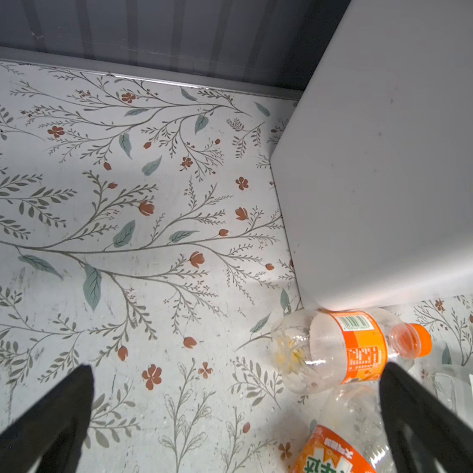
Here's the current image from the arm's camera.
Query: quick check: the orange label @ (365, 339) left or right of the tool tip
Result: right
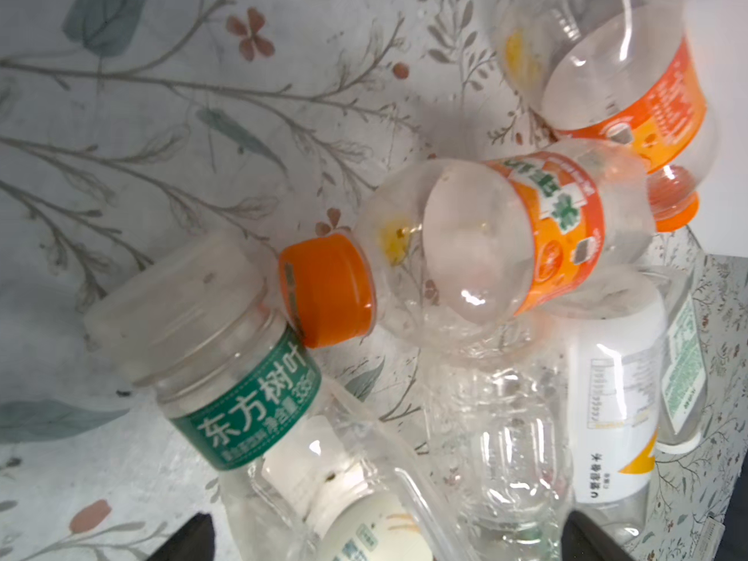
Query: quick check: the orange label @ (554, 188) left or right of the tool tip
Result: right
